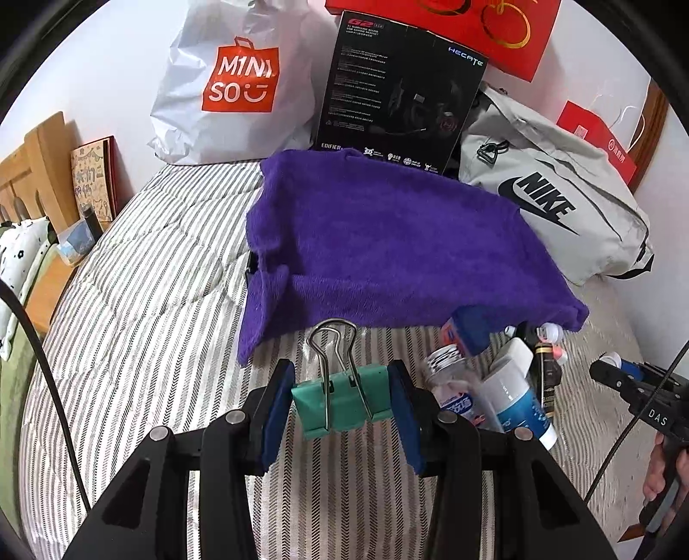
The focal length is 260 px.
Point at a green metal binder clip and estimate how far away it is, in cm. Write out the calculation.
Pixel: (357, 395)
Opposite edges: (295, 385), (378, 364)
Apparent size = sqrt((378 - 295)**2 + (385 - 364)**2) = 86 px
Real size ~ 3.5 cm
Depth = focal length * real size / apparent size = 260 * 3.5 / 86 = 10.6 cm
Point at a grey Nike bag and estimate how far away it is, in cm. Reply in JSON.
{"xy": [503, 146], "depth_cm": 30.7}
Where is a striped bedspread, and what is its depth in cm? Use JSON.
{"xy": [142, 339], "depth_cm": 15.1}
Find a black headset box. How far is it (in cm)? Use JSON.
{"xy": [403, 86], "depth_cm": 26.8}
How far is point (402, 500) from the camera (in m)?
0.120
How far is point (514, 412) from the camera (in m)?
0.136
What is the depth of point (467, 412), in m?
0.131
